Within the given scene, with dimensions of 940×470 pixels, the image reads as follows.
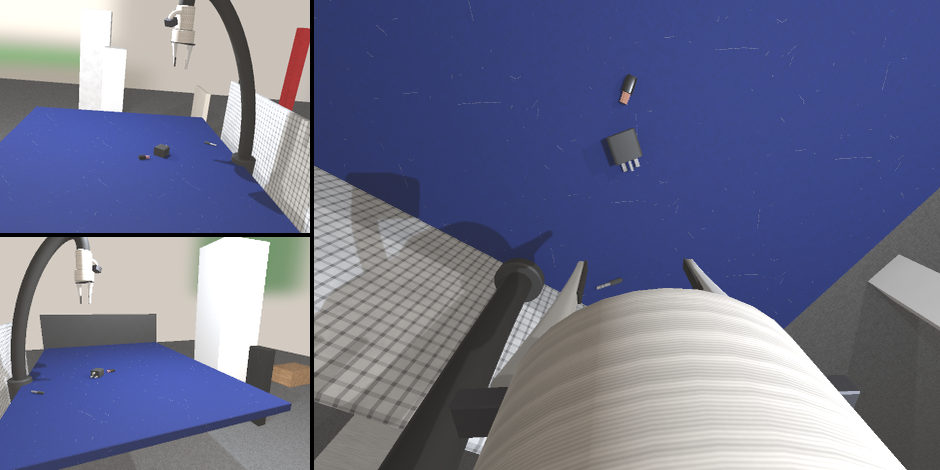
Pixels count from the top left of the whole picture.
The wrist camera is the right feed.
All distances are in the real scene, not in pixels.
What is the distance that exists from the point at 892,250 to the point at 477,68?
1.88m

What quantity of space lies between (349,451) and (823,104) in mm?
1473

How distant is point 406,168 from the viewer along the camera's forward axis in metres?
0.45

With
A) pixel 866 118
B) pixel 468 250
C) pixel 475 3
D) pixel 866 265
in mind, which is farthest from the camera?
pixel 866 265

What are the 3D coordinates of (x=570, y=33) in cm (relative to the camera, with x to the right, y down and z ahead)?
(-7.9, -28.3, 38.5)

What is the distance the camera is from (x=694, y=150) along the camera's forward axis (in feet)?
1.49

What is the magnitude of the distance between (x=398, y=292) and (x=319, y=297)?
3.81 inches

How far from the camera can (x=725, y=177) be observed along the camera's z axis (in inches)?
18.61

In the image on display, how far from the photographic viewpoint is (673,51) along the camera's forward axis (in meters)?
0.40

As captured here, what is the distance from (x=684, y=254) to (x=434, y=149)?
0.46m

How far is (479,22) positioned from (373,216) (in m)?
0.49

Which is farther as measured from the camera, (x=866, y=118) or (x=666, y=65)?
(x=866, y=118)

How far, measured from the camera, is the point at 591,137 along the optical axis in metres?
0.44

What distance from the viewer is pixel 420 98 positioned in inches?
16.04

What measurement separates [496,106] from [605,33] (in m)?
0.19

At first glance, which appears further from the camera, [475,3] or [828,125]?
[828,125]

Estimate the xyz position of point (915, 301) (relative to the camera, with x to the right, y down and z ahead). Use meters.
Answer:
(1.304, 0.302, 1.232)

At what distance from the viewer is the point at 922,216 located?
1.31 m

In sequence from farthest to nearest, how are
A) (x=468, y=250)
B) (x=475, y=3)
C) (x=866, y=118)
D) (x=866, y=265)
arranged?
(x=866, y=265)
(x=468, y=250)
(x=866, y=118)
(x=475, y=3)

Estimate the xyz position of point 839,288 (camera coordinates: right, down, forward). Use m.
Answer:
(1.138, 0.288, 1.458)

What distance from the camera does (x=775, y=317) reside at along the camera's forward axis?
59.6cm

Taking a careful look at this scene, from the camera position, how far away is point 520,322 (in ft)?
1.99
